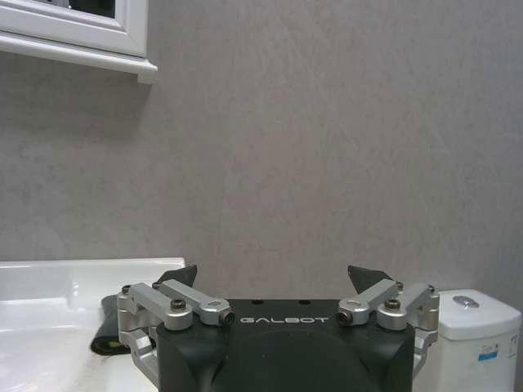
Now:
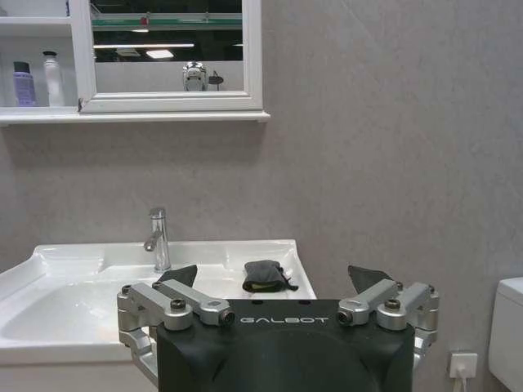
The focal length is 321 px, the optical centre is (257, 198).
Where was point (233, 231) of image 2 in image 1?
[87, 245]
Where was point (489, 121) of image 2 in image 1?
[410, 127]
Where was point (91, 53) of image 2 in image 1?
out of view
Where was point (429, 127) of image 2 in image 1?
[354, 125]
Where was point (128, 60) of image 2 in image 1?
out of view
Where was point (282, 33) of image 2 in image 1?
out of view
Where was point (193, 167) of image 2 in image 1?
[18, 139]
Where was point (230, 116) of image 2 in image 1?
[88, 56]
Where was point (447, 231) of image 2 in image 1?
[362, 247]
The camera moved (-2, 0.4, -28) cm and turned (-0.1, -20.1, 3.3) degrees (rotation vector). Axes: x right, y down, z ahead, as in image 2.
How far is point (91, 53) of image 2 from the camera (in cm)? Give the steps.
Same point in image 1: out of view, so can't triangulate
Depth by eye ~ 80.2 cm
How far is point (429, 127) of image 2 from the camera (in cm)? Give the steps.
Same point in image 1: (354, 125)
Lens distortion: small
Without the rotation = (354, 125) rotated by (0.1, 20.1, -3.3) degrees = (492, 100)
Disparity in x = 492 - 429 = 63 px
Pixels from centre = 492 - 257 = 235 px
Depth = (focal length * move right - pixels from centre * move ahead) / disparity = (321 * (-2) - 235 * (-28)) / 63 = (-642 - (-6580)) / 63 = 5938 / 63 = 94.3 cm
